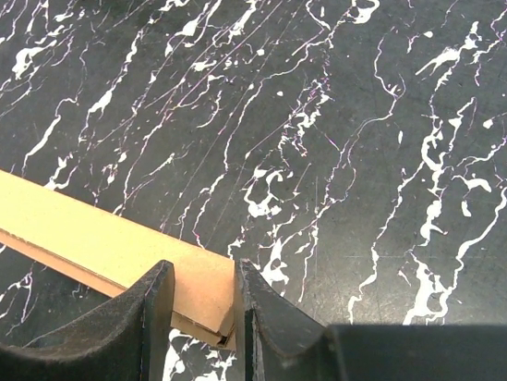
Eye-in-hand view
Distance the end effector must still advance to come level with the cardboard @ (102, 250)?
1.5 centimeters or so.

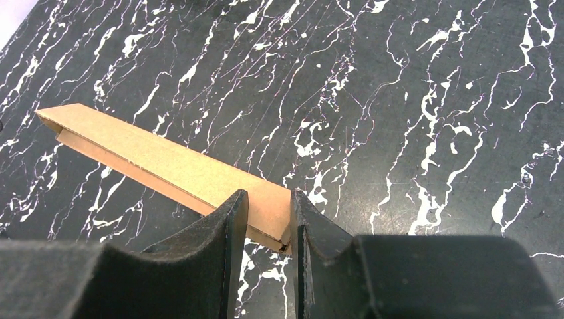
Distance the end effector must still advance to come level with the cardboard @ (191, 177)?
1.8 centimeters or so.

